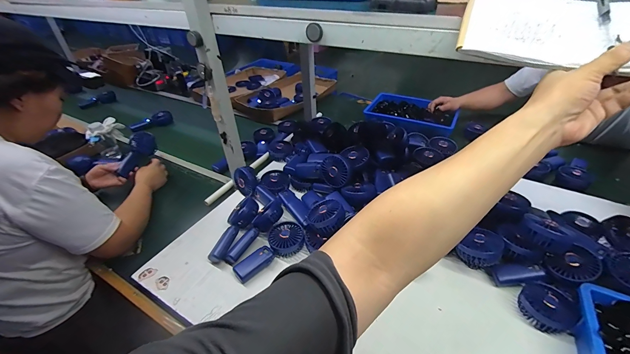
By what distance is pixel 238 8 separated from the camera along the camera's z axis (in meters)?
0.633

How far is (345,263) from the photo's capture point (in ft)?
0.835

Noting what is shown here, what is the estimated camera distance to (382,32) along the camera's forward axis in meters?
0.498

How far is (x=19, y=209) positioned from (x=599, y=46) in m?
0.952

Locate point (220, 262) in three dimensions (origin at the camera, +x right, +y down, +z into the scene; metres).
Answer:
(-0.228, 0.208, 0.702)

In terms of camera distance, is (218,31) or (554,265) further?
(218,31)

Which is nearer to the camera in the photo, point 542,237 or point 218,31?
point 542,237

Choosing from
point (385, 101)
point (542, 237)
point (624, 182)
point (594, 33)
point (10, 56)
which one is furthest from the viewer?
point (385, 101)

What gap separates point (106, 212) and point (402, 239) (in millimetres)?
732

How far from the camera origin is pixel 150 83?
189.4cm

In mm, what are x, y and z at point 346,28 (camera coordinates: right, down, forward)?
(57, -270, 525)

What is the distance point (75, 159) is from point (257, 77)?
129.5cm

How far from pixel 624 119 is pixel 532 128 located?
3.695ft

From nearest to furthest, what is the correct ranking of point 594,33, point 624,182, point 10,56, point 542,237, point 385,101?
point 594,33 < point 542,237 < point 10,56 < point 624,182 < point 385,101

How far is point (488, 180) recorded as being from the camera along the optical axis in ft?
0.962

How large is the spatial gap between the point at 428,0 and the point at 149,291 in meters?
0.797

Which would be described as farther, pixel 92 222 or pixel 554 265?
pixel 92 222

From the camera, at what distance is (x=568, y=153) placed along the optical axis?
3.760ft

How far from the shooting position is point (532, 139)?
30.5cm

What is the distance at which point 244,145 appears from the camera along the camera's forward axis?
1.136 m

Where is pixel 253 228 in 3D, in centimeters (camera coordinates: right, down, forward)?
(-15.2, 12.8, 72.4)

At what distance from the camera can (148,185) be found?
94.6cm

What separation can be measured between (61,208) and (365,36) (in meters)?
0.711
